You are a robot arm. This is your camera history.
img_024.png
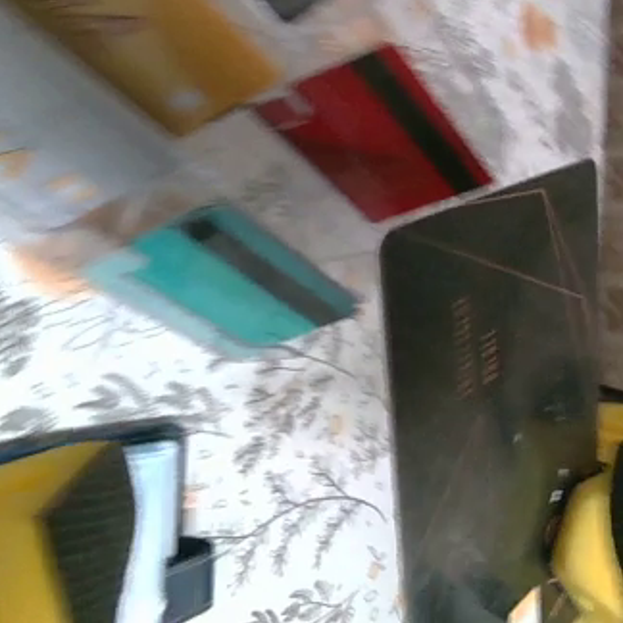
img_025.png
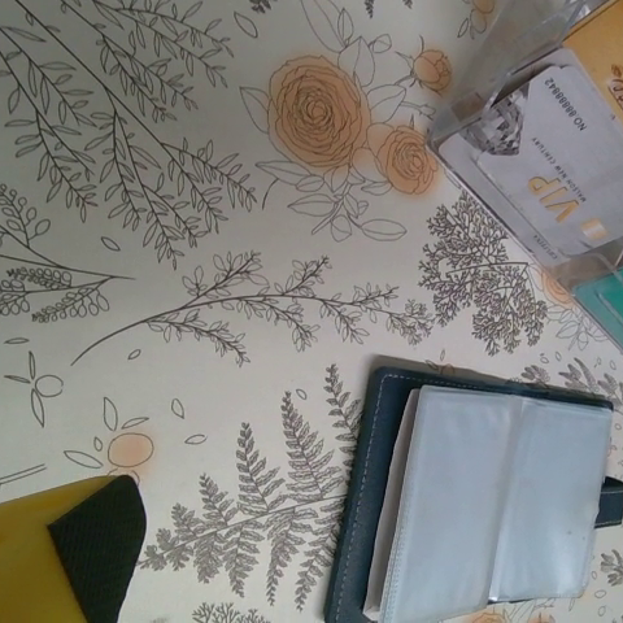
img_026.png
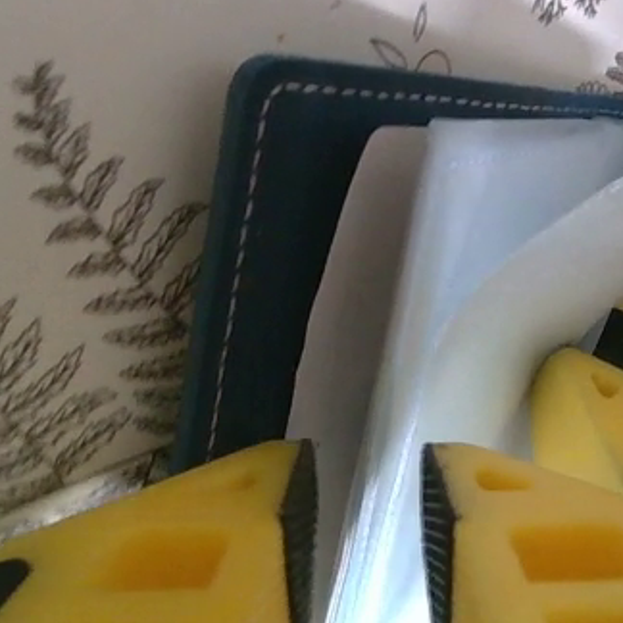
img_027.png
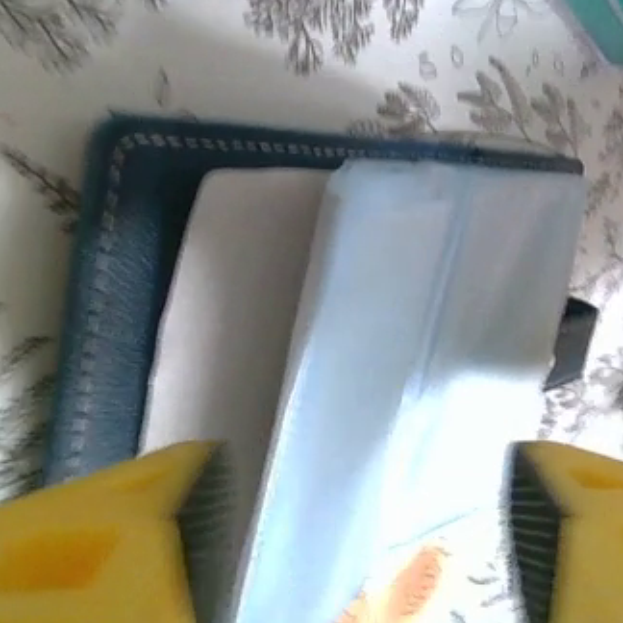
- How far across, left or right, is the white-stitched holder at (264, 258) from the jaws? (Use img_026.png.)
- 0.5 inches left
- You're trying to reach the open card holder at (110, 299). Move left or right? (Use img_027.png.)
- left
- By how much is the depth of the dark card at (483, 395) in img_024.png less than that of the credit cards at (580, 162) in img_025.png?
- 3.5 inches
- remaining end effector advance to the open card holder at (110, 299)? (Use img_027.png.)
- 0.9 inches
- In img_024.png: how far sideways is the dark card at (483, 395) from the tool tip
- 0.6 inches right
